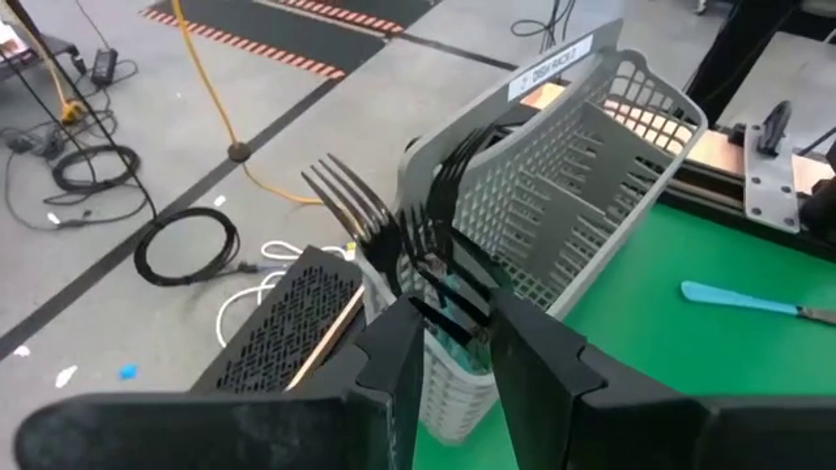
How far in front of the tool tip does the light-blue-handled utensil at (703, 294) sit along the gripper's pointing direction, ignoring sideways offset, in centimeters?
~25.6 centimeters
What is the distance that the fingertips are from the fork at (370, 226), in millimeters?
~111 millimeters
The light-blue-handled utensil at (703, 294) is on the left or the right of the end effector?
right
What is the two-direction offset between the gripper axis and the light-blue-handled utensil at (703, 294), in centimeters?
right: 25.3 centimeters, down: 12.7 centimeters
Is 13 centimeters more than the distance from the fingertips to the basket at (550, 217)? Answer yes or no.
no
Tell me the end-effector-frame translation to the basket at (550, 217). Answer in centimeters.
right: 9.0 centimeters, down: 4.1 centimeters, forward: 22.1 centimeters
